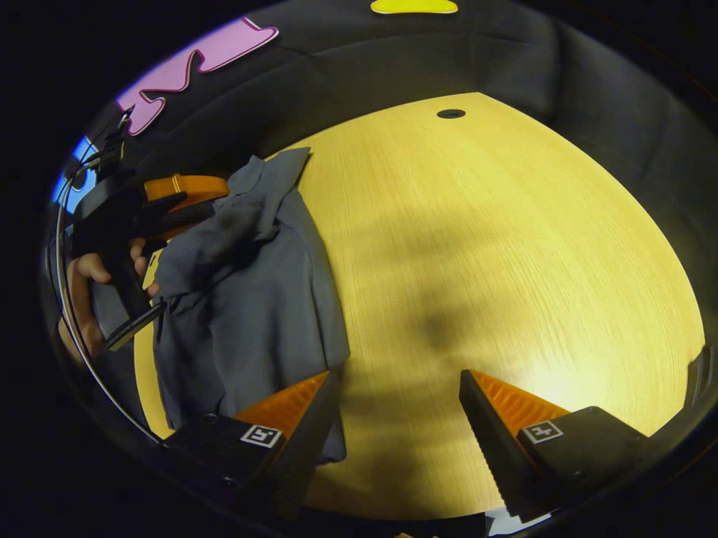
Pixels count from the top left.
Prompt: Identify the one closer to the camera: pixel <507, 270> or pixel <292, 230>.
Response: Depth-wise, of pixel <507, 270> and pixel <292, 230>, the nearer is pixel <507, 270>.

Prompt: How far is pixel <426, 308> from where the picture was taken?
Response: In this image, the depth of pixel <426, 308> is roughly 0.20 m.

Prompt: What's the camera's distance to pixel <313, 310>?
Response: From the viewpoint of this photo, pixel <313, 310> is 0.22 m away.

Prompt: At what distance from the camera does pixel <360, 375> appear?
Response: Pixel <360, 375> has a depth from the camera of 0.19 m.

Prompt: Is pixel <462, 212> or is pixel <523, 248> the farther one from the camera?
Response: Comparing pixel <462, 212> with pixel <523, 248>, the object at greater depth is pixel <462, 212>.

